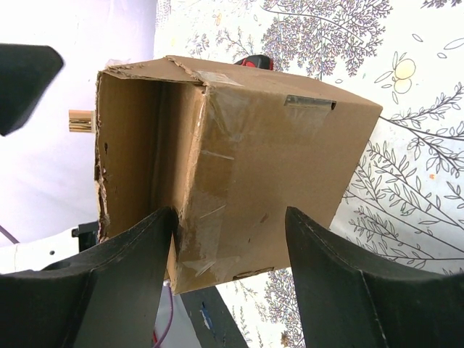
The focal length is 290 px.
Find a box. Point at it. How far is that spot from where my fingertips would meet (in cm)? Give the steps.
Where the fingertips would meet: at (229, 214), depth ≈ 14.9 cm
Box: at (229, 144), depth ≈ 11.5 cm
Ahead = object depth - fingertip depth = 11.5 - 14.9 = -3.4 cm
Right of the fingertips ≈ 0.0 cm
Down from the fingertips ≈ -3.2 cm
Total distance = √(ahead² + right² + down²) = √((-3.4)² + 0.0² + (-3.2)²) = 4.7 cm
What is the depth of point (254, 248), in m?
0.151
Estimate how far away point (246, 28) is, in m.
0.266
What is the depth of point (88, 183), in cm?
70.6
